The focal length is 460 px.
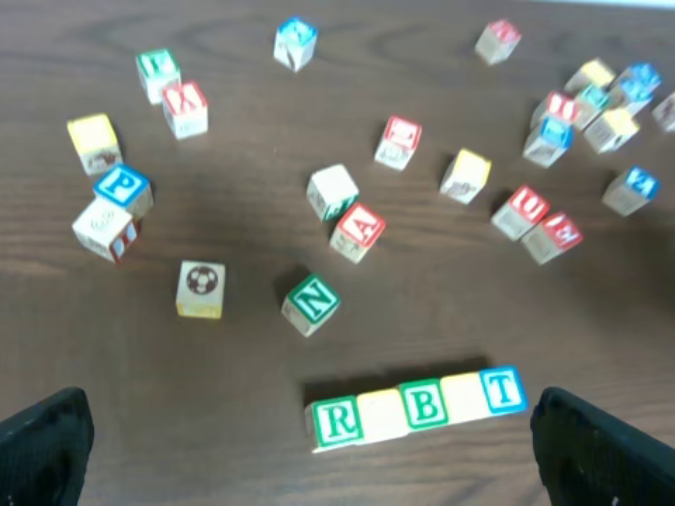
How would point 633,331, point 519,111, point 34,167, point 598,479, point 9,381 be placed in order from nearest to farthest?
point 598,479 → point 9,381 → point 34,167 → point 633,331 → point 519,111

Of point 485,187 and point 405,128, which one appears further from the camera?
point 485,187

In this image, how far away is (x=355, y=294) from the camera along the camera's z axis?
1.192 feet

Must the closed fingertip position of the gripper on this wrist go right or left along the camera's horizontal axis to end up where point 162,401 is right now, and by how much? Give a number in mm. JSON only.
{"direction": "left", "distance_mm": 110}

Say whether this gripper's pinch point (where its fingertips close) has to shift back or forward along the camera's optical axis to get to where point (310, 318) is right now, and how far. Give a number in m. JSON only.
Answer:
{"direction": "forward", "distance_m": 0.220}

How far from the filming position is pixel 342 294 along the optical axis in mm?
361

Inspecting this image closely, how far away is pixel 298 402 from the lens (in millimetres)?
317

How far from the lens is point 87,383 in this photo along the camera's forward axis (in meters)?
0.29

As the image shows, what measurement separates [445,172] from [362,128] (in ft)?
0.29

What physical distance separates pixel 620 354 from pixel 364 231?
244 mm

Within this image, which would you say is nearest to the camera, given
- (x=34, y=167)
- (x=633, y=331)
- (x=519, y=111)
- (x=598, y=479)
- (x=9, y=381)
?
(x=598, y=479)

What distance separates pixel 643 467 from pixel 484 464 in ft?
0.97

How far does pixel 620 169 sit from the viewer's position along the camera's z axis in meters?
0.50

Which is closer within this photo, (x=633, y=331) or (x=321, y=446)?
(x=321, y=446)

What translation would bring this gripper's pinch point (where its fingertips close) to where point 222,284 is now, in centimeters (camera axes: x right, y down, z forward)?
(-7.2, -1.2, 21.5)

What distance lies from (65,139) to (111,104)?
0.171 ft

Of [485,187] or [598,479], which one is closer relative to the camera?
[598,479]

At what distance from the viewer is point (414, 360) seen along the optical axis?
351mm

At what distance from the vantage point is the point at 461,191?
41.9 cm

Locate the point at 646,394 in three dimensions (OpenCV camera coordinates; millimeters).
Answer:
(251, 115, 386)

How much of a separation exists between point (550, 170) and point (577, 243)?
0.273 feet

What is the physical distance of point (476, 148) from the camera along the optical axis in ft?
1.53

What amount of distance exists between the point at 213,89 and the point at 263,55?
0.231 ft

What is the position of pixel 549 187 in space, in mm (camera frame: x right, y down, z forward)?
(208, -65, 464)

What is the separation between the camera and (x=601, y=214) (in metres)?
0.47

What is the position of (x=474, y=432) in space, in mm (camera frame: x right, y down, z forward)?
(99, 131, 338)

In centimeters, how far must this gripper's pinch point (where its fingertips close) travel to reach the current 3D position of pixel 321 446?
20.6
